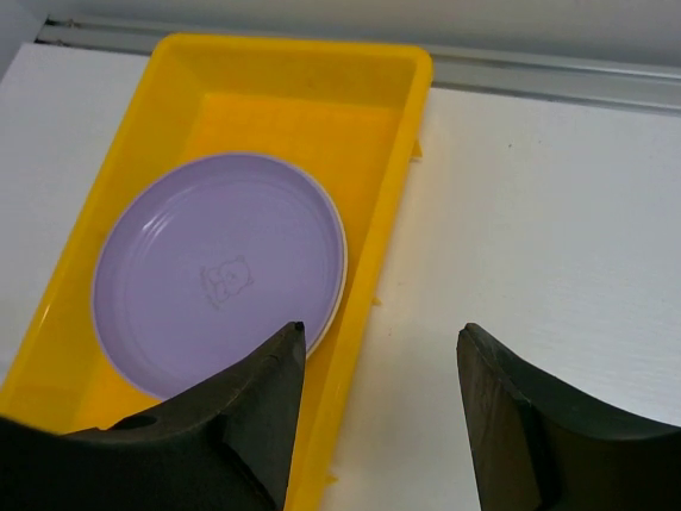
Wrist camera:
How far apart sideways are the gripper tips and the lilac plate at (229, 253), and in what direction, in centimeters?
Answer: For the lilac plate at (229, 253): 12.4 cm left.
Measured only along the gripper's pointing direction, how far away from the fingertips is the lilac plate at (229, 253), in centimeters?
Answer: The lilac plate at (229, 253) is 17.3 cm ahead.
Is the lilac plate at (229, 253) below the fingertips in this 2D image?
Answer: No.
